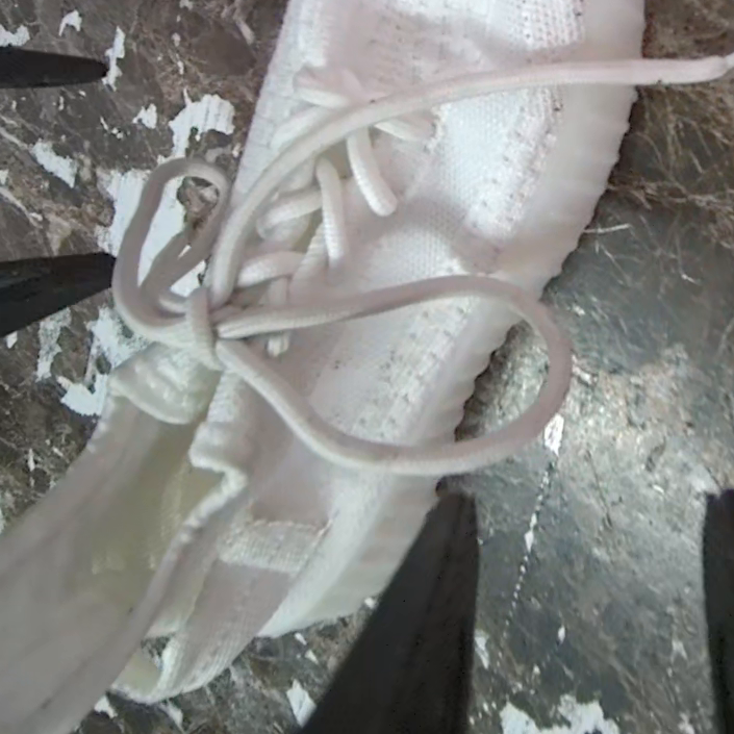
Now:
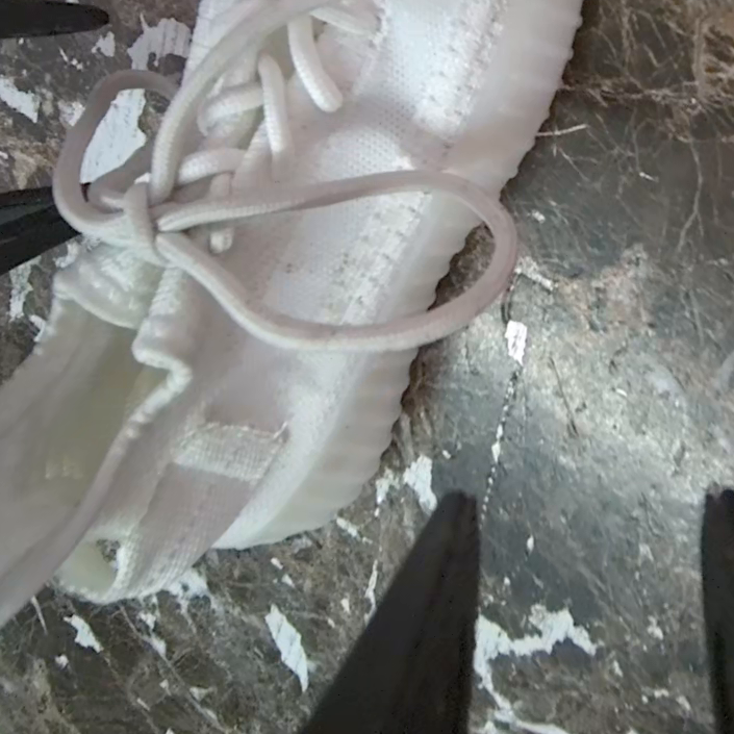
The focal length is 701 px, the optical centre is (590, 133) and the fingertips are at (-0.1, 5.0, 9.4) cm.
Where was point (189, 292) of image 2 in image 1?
[246, 399]
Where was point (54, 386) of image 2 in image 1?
[104, 483]
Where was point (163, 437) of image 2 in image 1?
[212, 536]
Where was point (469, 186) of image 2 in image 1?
[517, 292]
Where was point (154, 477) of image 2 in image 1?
[201, 574]
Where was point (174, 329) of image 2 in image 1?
[232, 436]
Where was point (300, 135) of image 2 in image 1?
[355, 239]
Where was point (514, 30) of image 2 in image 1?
[567, 141]
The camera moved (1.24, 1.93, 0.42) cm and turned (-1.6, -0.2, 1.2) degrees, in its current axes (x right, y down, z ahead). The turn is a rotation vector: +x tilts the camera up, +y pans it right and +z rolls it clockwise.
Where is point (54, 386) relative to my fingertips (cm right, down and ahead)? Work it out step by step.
Match in image 1: (104, 483)
Lens distortion: small
Without the rotation = (104, 483) rotated by (1.6, 0.2, -1.2) degrees = (121, 468)
Disparity in y = 468 - 386 = 82 px
Pixels from centre = 468 - 133 = 335 px
Depth = (focal length · move down - pixels from centre · move ahead) / disparity = (701 · 1.93 - 335 · 0.42) / 82 = (1352.93 - 140.7) / 82 = 1212.23 / 82 = 14.8 cm
Right of the camera ≈ -11.4 cm
Down from the camera ≈ 5.0 cm
From the fingertips = (right, down, depth) - fingertips = (-11.4, 5.0, 14.8) - (-0.1, 5.0, 9.4) = (-11.3, 0.0, 5.4) cm
Between the fingers? no
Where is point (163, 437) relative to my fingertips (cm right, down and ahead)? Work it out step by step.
Match in image 1: (212, 536)
Lens distortion: small
Without the rotation = (212, 536) rotated by (1.6, 0.2, -1.2) degrees = (229, 517)
Disparity in y = 517 - 437 = 80 px
Pixels from centre = 517 - 133 = 384 px
Depth = (focal length · move down - pixels from centre · move ahead) / disparity = (701 · 1.93 - 384 · 0.42) / 80 = (1352.93 - 161.28) / 80 = 1191.65 / 80 = 14.9 cm
Right of the camera ≈ -9.1 cm
Down from the camera ≈ 6.1 cm
From the fingertips = (right, down, depth) - fingertips = (-9.1, 6.1, 14.9) - (-0.1, 5.0, 9.4) = (-9.0, 1.1, 5.5) cm
Between the fingers? no
